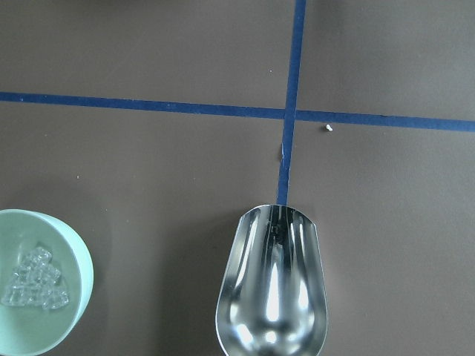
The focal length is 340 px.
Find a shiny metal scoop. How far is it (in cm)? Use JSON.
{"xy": [271, 311], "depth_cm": 31.1}
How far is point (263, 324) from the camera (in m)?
0.311
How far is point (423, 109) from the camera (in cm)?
32.0
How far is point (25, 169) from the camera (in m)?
0.370
